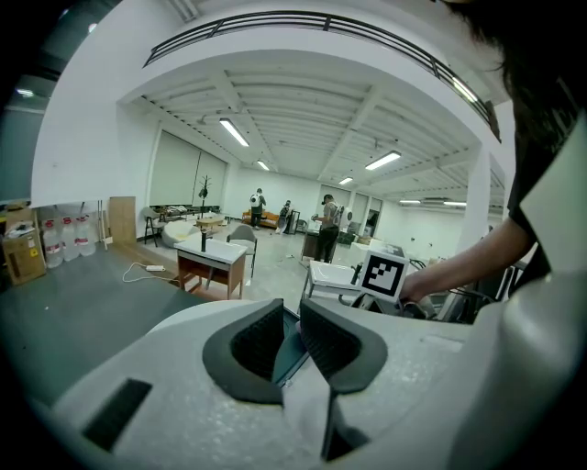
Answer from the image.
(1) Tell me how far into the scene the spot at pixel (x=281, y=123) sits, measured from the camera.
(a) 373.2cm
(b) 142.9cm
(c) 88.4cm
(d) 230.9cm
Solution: d
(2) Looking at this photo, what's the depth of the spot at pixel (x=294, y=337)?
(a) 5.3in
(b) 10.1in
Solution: b
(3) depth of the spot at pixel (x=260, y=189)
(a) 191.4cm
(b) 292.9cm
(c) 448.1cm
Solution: c
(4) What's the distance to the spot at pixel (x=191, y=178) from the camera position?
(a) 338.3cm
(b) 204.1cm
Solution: a
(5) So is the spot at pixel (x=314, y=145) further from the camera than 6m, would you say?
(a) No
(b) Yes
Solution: a
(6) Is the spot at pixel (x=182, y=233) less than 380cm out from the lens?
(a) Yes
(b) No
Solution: a
